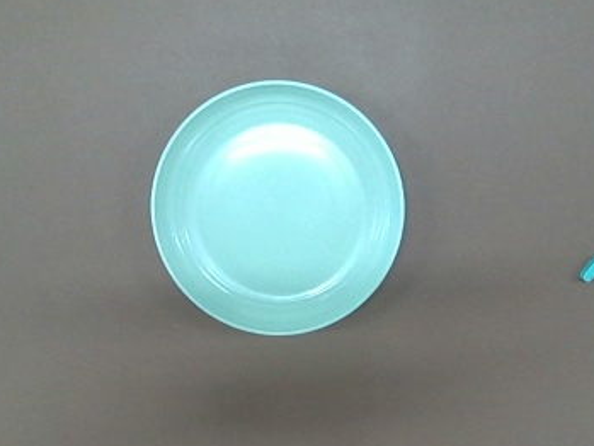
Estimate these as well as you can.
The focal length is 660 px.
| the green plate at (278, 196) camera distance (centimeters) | 53 |
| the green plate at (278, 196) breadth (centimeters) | 20 |
